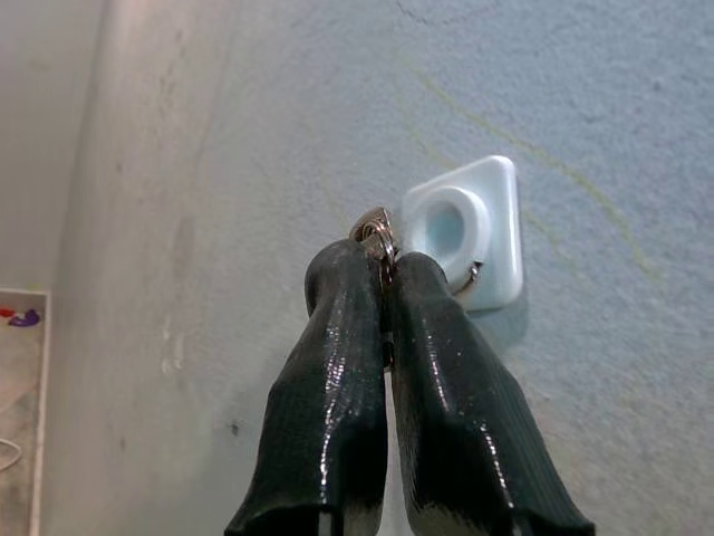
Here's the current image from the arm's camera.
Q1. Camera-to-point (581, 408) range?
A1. As far as I can tell, point (581, 408) is 97 mm from the camera.

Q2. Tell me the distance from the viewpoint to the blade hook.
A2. No blade hook in view, so I can't say.

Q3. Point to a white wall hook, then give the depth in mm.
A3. (469, 230), 121 mm

